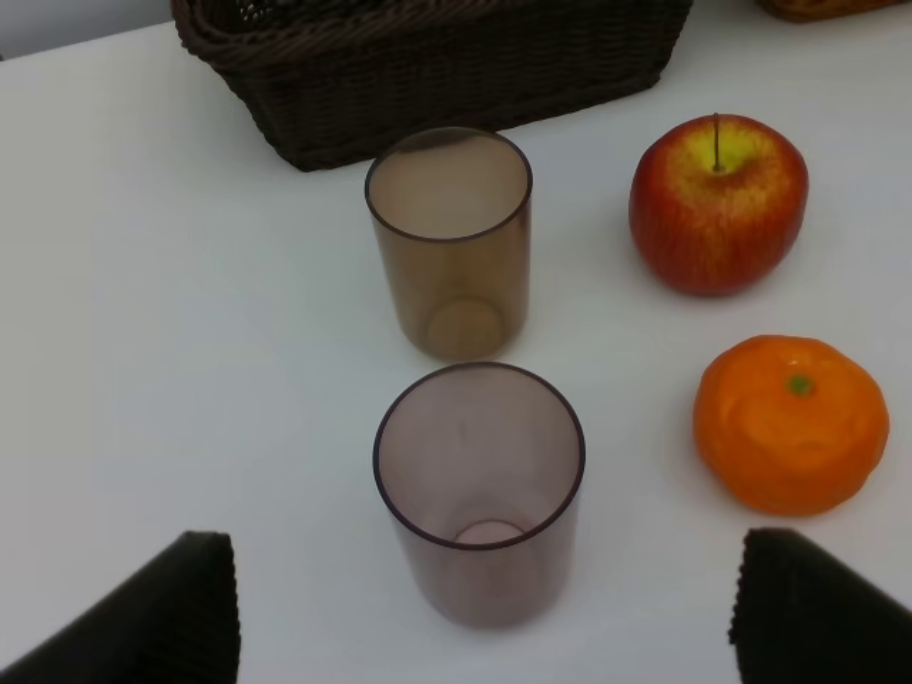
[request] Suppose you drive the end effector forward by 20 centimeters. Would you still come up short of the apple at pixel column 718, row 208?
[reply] Yes.
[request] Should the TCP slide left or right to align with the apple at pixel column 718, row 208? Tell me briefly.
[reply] right
